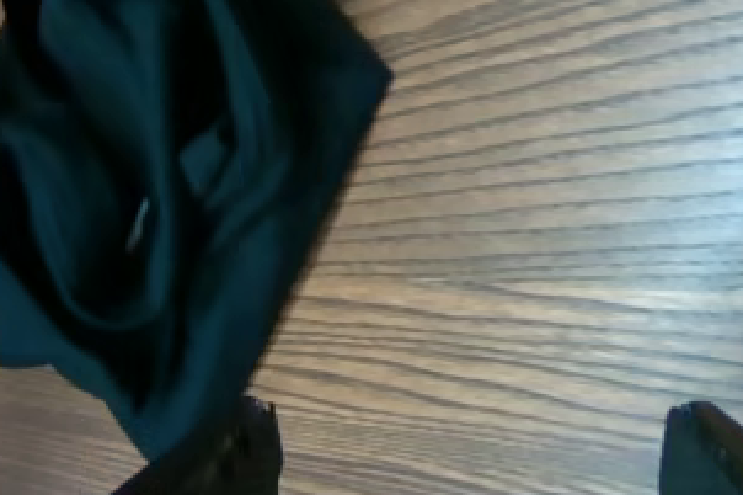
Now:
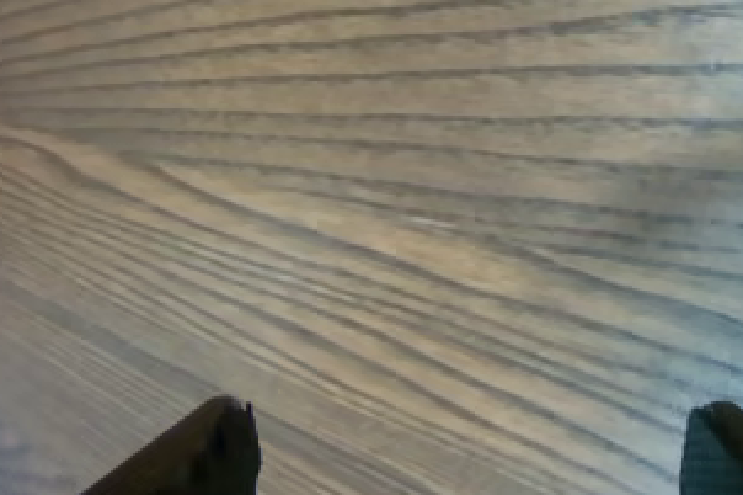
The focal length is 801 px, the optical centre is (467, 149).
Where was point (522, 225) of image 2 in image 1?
[486, 271]
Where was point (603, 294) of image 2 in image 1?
[532, 302]
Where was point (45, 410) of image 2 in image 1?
out of view
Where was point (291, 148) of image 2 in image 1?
[334, 248]
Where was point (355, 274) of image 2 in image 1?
[373, 324]
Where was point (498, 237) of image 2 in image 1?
[471, 281]
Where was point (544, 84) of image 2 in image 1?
[501, 193]
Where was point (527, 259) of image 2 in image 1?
[489, 291]
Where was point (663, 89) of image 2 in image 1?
[560, 189]
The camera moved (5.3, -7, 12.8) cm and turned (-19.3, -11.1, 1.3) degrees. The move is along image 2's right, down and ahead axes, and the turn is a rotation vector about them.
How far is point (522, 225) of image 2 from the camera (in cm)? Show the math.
Match in image 1: (486, 271)
Lens distortion: small
Without the rotation = (486, 271) rotated by (19.3, 11.1, -1.3) degrees = (646, -5)
Disparity in y = -5 - 225 = -230 px
Pixels from centre = -5 - 149 = -154 px
Depth = (focal length · move down - pixels from centre · move ahead) / disparity = (801 · (-7) - (-154) · 12.8) / (-230) = (-5607 - (-1971.2)) / (-230) = -3635.8 / (-230) = 15.8 cm
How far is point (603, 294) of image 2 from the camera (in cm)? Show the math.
Match in image 1: (532, 302)
Lens distortion: small
Without the rotation = (532, 302) rotated by (19.3, 11.1, -1.3) degrees = (694, 26)
Disparity in y = 26 - 294 = -268 px
Pixels from centre = 26 - 149 = -123 px
Depth = (focal length · move down - pixels from centre · move ahead) / disparity = (801 · (-7) - (-123) · 12.8) / (-268) = (-5607 - (-1574.4)) / (-268) = -4032.6 / (-268) = 15.0 cm
